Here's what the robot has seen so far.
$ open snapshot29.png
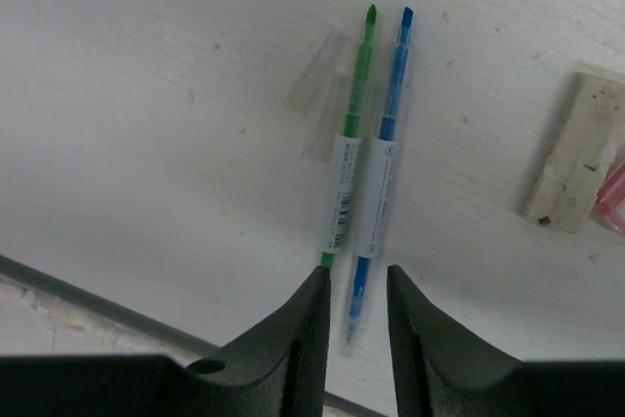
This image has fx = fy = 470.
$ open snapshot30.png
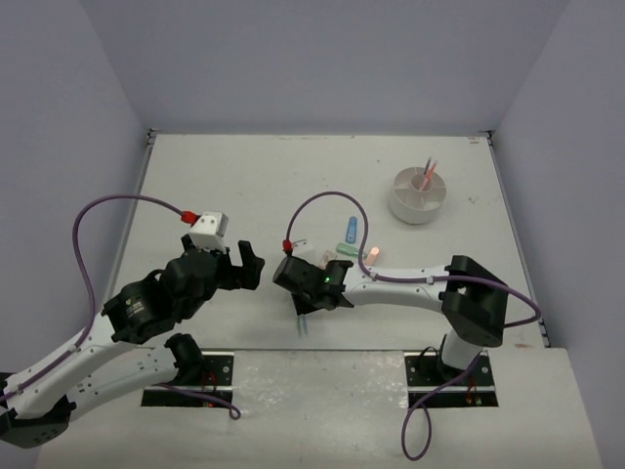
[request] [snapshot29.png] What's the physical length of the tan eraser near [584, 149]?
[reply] Probably 53 millimetres.
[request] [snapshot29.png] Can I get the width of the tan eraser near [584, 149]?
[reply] It's about 20 millimetres across.
